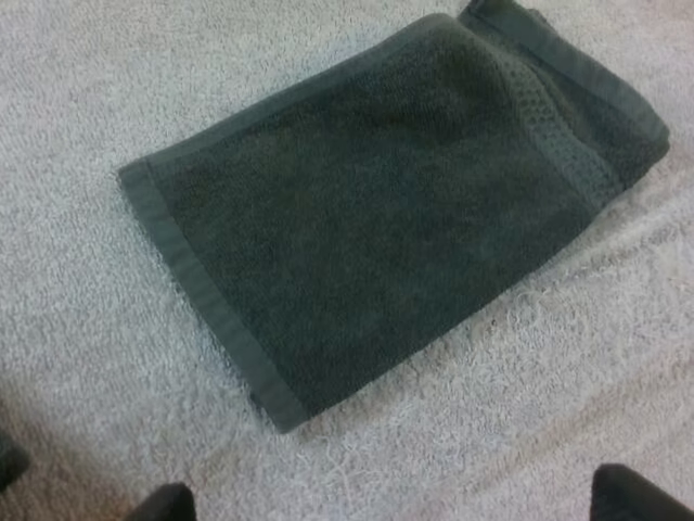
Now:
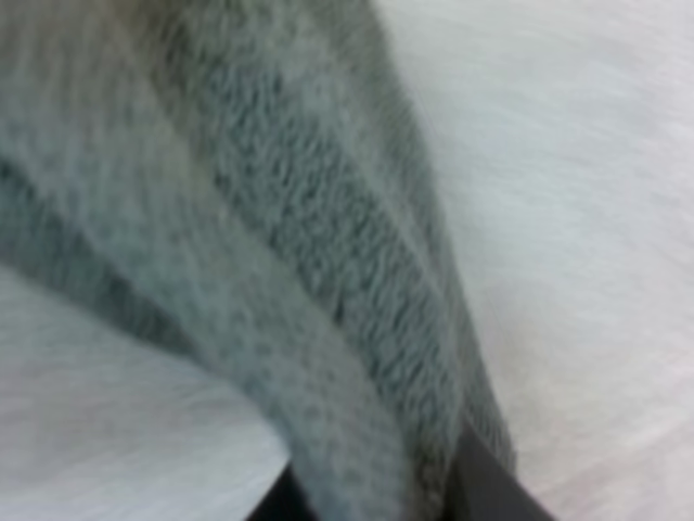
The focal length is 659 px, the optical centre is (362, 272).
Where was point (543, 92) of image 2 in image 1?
out of view
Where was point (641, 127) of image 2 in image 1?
out of view
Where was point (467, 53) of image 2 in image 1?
out of view
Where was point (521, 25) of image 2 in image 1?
out of view
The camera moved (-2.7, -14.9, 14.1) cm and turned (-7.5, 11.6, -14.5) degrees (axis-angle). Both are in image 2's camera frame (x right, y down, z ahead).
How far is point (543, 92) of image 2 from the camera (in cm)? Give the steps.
Match in image 1: out of view, so can't triangulate
Depth ≈ 23.4 cm
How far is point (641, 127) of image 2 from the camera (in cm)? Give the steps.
Match in image 1: out of view, so can't triangulate
Depth ≈ 26.2 cm
